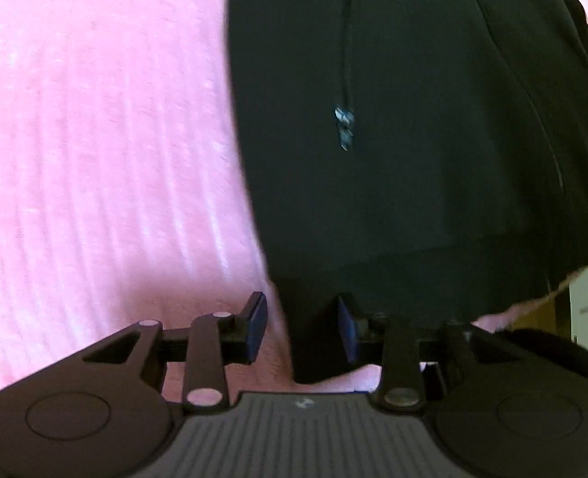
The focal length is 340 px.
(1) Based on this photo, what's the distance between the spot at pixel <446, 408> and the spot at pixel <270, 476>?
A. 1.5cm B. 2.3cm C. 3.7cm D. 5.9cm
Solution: C. 3.7cm
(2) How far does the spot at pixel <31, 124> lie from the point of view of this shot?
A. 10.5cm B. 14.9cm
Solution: B. 14.9cm
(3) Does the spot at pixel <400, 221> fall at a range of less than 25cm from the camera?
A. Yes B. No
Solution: A. Yes
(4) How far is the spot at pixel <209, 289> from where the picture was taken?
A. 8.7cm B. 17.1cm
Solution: B. 17.1cm
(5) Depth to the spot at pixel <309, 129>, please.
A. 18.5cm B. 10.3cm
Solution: A. 18.5cm
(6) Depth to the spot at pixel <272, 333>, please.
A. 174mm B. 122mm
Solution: A. 174mm
